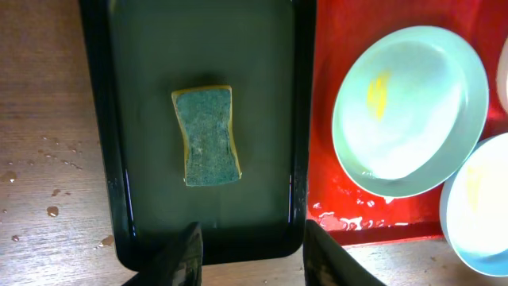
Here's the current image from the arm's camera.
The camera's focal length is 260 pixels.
Aiming the end effector at the dark green tray at (x=168, y=46) requires, in the camera image, a move up.
To center the sponge at (x=202, y=103) on the tool axis, the gripper moves 1.9 inches left and 0.1 inches up.
The distance separating the red tray at (x=362, y=218) from the fingertips is 10.7 inches.
Relative to the gripper, the dark green tray at (x=168, y=46) is on the left.
